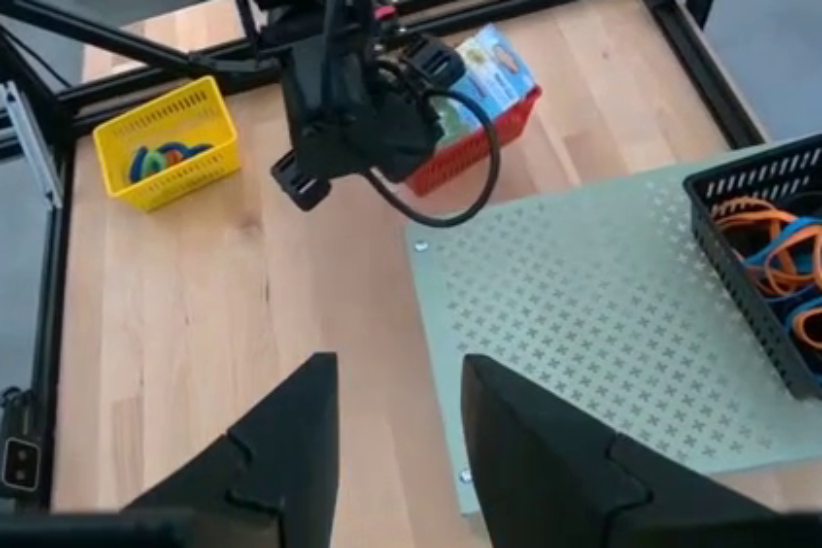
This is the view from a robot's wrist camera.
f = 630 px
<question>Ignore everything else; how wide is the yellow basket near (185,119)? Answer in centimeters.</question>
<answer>15.7 cm</answer>
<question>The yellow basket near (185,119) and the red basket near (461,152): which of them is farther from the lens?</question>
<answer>the yellow basket</answer>
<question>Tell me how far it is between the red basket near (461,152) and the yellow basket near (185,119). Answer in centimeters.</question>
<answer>34.8 cm</answer>
